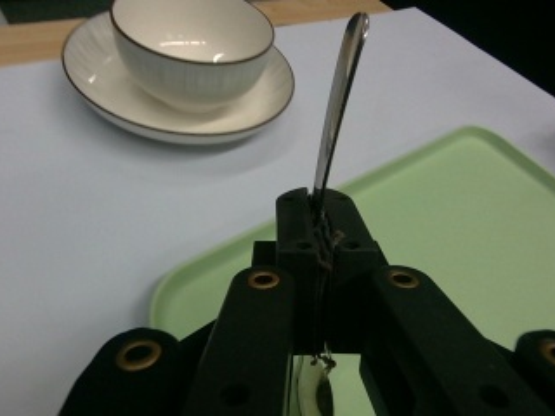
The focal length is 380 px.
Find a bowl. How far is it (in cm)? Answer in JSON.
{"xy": [193, 44], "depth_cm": 31.3}
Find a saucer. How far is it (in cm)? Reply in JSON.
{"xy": [118, 99], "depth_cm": 29.1}
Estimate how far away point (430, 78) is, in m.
0.46
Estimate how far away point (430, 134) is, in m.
0.38
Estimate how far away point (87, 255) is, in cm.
21.7
